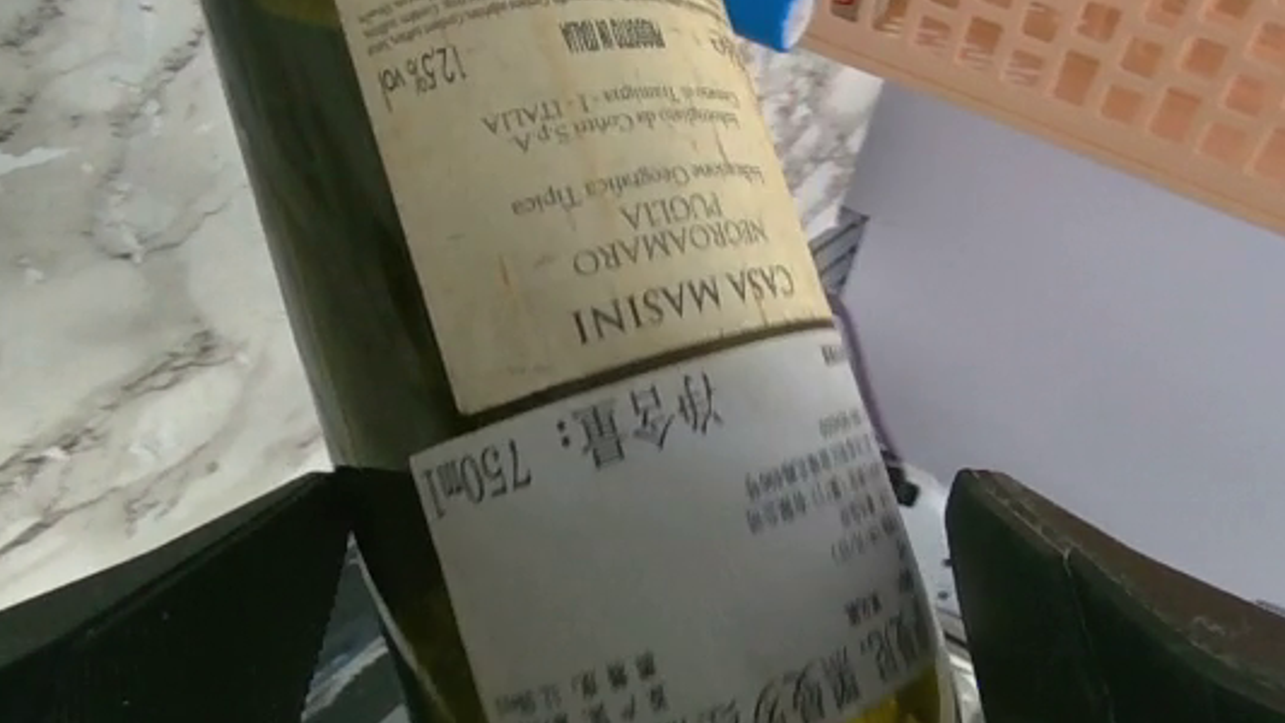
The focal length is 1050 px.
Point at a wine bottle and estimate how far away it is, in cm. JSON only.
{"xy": [661, 625], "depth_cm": 11.1}
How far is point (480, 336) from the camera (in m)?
0.114
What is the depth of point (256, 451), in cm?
31.4
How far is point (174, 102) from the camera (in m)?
0.234
